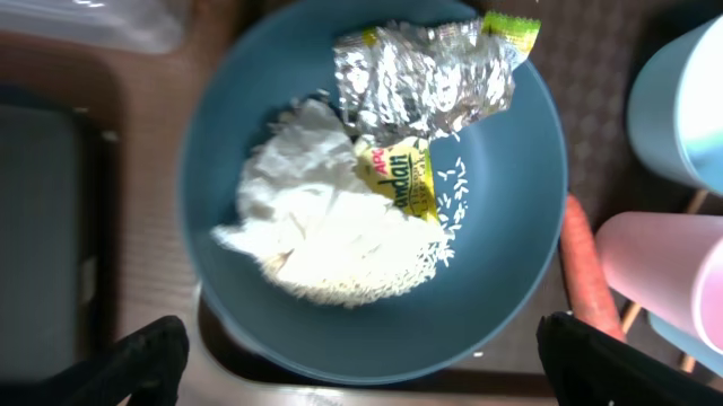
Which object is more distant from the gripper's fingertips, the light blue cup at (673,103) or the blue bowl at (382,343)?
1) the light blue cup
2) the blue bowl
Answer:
1)
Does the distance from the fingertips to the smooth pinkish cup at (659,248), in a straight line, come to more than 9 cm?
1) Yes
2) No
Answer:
1)
